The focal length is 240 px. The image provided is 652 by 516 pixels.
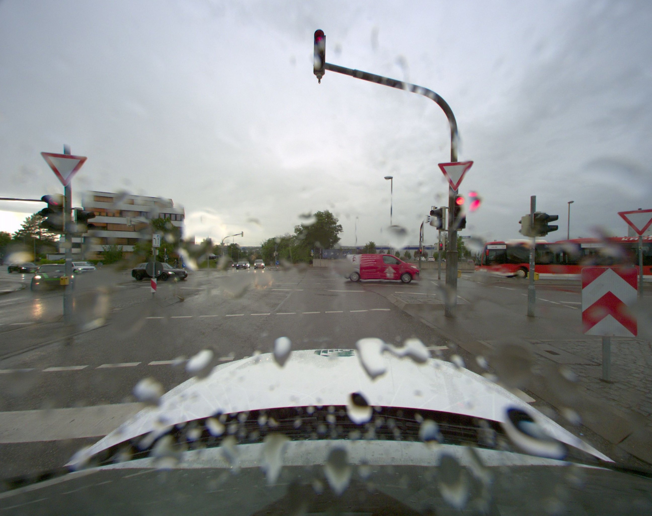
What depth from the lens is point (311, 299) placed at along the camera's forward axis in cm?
923

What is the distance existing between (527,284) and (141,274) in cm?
1079

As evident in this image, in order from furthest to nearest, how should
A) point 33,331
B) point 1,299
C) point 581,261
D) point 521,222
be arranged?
1. point 581,261
2. point 1,299
3. point 521,222
4. point 33,331

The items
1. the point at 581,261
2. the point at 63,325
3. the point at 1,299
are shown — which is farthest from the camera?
the point at 581,261

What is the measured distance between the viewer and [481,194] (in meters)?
6.05

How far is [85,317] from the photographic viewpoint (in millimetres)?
6468

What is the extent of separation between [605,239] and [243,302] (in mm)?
24625

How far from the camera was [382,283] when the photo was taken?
15686 mm

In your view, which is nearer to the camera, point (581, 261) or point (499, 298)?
point (499, 298)

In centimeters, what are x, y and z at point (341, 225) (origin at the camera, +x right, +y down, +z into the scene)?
(235, -630, 5095)

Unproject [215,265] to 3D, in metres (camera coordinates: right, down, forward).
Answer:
(-28.77, 2.21, 61.06)

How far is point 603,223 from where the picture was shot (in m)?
7.45

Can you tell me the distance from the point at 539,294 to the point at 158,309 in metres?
10.6

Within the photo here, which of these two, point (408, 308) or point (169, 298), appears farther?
point (169, 298)

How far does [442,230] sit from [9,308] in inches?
582

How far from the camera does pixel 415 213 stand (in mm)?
6630

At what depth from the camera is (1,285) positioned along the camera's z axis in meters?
16.2

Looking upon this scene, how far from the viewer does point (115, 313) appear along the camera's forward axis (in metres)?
6.66

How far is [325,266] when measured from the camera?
45.0m

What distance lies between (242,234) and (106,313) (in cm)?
3713

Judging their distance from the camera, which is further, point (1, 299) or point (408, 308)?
point (1, 299)

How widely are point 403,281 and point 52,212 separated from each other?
15435mm

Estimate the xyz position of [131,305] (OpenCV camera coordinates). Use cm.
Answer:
(-658, 161, 807)
